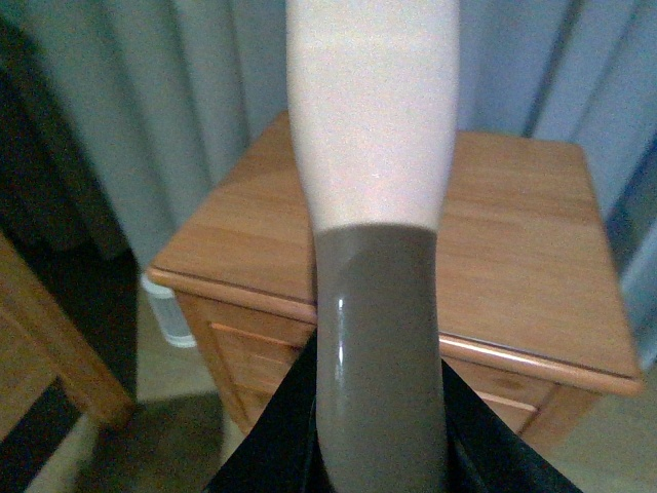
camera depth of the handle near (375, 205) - 8 centimetres.
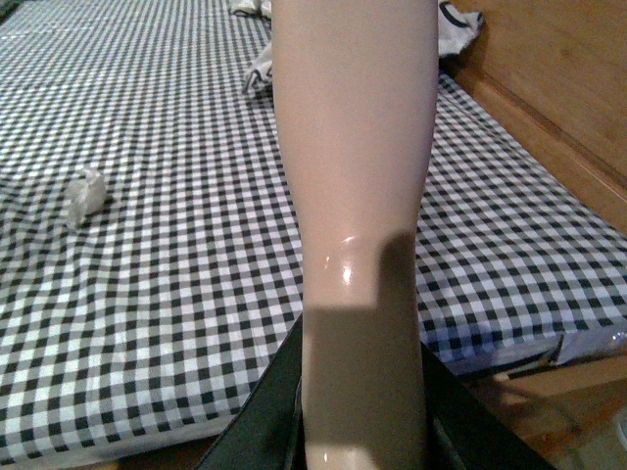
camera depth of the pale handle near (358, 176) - 8 centimetres.
